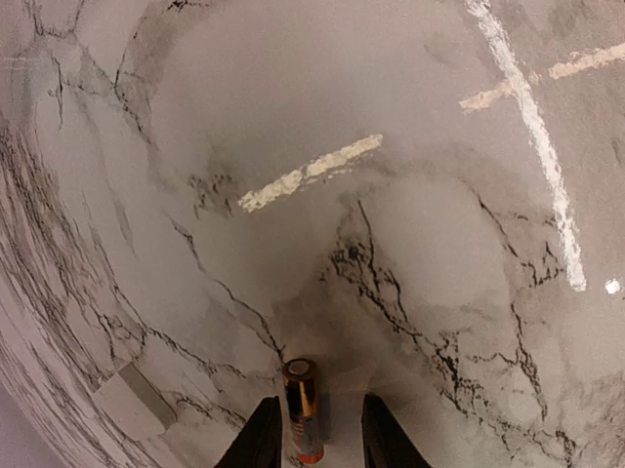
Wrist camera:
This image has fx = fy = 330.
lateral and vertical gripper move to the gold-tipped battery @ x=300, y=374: 0.6 centimetres left; 1.4 centimetres up
